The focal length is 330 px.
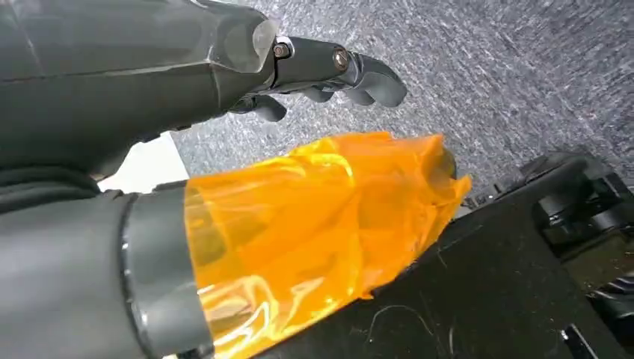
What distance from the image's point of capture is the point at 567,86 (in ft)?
1.345

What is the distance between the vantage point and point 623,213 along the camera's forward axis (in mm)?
133

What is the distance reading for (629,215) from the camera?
133 mm

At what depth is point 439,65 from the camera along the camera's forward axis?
1.673 ft

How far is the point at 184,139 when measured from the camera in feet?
3.500

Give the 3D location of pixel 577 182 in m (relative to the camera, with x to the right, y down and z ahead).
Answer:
(0.124, 0.001, 0.152)

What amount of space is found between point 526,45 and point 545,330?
451mm

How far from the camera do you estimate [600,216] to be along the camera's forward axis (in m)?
0.137

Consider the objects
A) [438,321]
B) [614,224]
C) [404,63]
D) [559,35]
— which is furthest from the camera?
[404,63]

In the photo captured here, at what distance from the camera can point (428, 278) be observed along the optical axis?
0.338 ft

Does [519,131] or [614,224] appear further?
[519,131]

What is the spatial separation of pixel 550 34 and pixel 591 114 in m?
0.114

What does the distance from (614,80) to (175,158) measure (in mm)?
1076

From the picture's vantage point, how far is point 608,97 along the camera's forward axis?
38.7 cm

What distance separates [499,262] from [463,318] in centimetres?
2.5

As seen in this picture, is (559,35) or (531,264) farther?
(559,35)

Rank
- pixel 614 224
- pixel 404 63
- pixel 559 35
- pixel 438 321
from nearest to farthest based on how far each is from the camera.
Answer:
1. pixel 438 321
2. pixel 614 224
3. pixel 559 35
4. pixel 404 63

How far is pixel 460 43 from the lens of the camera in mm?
484

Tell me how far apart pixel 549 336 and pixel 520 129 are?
0.423m

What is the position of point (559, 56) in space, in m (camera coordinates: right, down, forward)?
(0.311, -0.160, 0.410)

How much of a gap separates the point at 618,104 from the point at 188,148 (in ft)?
3.391

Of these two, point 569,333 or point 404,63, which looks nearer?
point 569,333

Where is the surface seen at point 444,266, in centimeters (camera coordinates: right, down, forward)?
(4.2, 2.8, 10.6)
